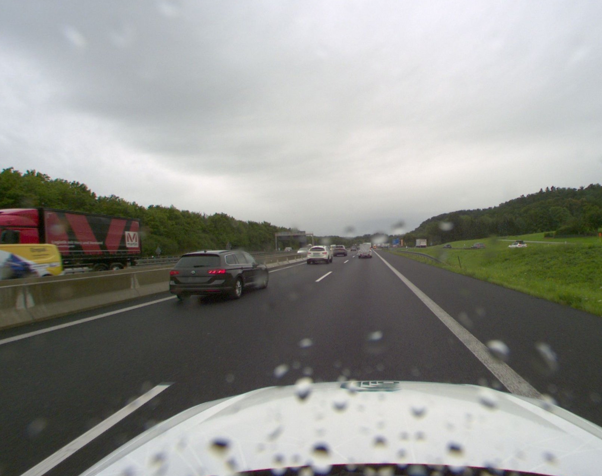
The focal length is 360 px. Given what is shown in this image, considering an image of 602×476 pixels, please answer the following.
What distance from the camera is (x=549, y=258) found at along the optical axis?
1800 centimetres

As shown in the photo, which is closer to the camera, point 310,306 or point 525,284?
point 310,306

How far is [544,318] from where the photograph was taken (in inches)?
257

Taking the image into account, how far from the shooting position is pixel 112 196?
2939 inches

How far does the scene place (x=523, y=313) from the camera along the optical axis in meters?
7.12

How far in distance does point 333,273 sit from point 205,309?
1129 centimetres

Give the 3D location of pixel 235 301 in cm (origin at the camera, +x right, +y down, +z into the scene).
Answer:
(-173, 178, 1075)

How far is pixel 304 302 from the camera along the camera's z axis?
10084 mm

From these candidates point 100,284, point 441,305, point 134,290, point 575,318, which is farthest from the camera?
point 134,290

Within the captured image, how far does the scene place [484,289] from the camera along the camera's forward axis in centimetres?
1107

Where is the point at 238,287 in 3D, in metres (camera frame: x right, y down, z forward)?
(-1.73, 1.45, 11.25)

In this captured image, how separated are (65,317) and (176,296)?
227cm

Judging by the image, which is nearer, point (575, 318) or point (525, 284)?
point (575, 318)

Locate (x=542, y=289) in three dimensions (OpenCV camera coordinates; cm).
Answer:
(750, 158, 1006)

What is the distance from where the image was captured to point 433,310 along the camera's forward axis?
7901 mm

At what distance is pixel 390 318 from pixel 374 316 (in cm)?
38

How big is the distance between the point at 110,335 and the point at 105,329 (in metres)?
0.75

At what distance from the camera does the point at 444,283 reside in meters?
13.4

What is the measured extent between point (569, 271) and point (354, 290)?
10.2m

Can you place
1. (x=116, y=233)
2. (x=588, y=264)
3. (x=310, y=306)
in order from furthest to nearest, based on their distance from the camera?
(x=116, y=233)
(x=588, y=264)
(x=310, y=306)

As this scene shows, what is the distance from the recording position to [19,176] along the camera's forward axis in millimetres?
59199

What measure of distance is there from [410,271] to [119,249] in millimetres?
17847

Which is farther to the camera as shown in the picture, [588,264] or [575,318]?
[588,264]
